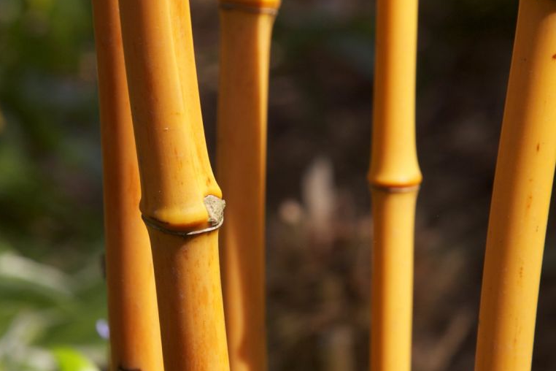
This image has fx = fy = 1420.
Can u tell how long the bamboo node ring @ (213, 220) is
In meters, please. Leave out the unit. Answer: 0.028
